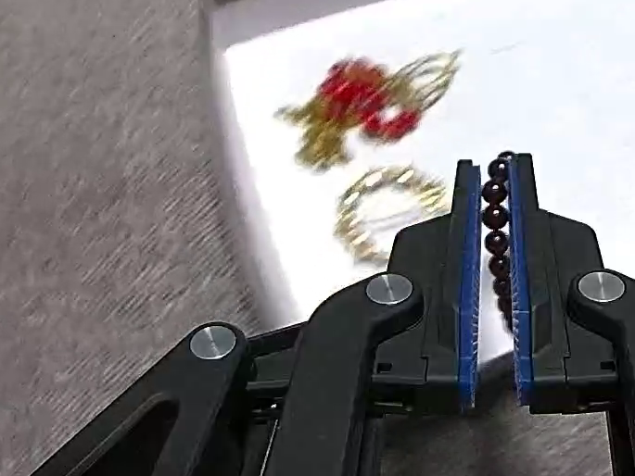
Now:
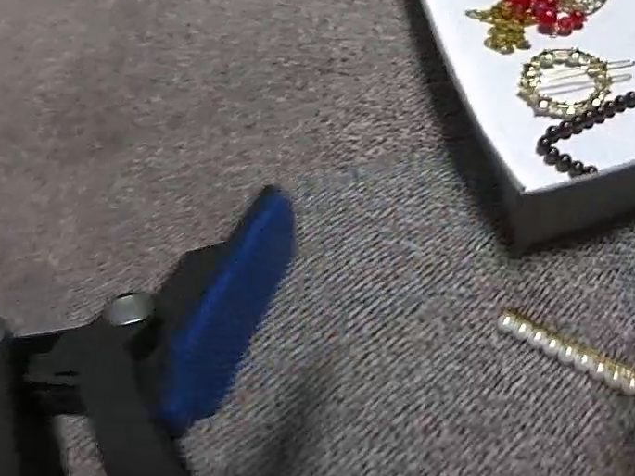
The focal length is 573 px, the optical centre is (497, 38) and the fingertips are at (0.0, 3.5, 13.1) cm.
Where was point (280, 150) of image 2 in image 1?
[75, 300]
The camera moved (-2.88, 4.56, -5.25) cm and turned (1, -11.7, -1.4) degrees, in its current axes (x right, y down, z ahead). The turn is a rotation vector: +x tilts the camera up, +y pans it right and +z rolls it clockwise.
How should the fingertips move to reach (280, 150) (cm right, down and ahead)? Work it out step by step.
Same point in image 1: (75, 300)
Lens distortion: too large to triangulate
Depth by eye ≈ 22.4 cm
Right of the camera ≈ -9.1 cm
Down from the camera ≈ 4.7 cm
Offset = (right, down, depth) − fingertips = (-9.1, 4.7, 22.4) − (0.0, 3.5, 13.1) = (-9.1, 1.2, 9.3) cm
Would closing now pinch that exact spot? no
